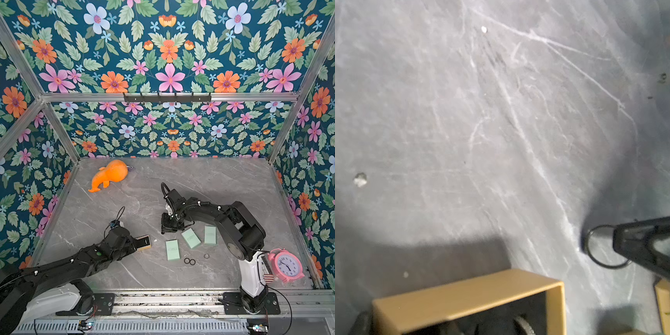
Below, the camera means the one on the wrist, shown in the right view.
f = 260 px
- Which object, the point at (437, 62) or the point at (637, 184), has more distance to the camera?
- The point at (637, 184).
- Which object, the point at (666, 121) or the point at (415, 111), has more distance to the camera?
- The point at (666, 121).
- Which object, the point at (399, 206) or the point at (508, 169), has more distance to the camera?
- The point at (508, 169).
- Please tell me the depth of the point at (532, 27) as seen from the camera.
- ~6.1 inches.
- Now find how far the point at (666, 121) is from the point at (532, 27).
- ~5.9 inches.
